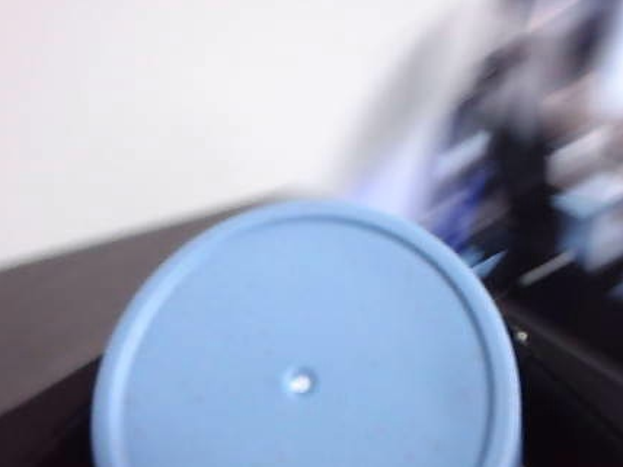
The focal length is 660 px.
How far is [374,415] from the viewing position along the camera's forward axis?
8.6 centimetres

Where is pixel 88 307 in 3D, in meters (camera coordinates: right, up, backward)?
(-0.277, -0.092, -0.838)

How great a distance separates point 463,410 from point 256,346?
1.11 inches

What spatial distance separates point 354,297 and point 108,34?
0.806 metres

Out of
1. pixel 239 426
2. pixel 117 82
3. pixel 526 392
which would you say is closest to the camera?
pixel 239 426

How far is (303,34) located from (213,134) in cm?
22.4

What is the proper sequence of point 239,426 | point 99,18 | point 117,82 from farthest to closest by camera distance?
point 117,82, point 99,18, point 239,426

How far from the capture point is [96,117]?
2.829 feet

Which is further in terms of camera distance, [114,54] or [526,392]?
[114,54]

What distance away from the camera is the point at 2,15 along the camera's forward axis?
2.337 ft

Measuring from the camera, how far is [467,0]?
138.3cm

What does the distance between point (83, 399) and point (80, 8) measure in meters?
0.769

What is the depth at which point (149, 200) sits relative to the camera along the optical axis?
3.294 ft

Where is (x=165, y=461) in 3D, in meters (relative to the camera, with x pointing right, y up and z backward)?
(-0.018, -0.028, -0.084)

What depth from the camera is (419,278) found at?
0.308 feet

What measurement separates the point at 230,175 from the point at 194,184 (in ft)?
0.248

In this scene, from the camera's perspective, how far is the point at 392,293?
0.305ft

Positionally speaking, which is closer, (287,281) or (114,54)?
(287,281)

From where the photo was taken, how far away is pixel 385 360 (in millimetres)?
89

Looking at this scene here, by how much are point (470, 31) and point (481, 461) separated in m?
1.493

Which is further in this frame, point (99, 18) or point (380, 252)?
point (99, 18)

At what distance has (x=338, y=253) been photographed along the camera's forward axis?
95mm

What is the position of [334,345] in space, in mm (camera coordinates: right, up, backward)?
(3, -15, -90)
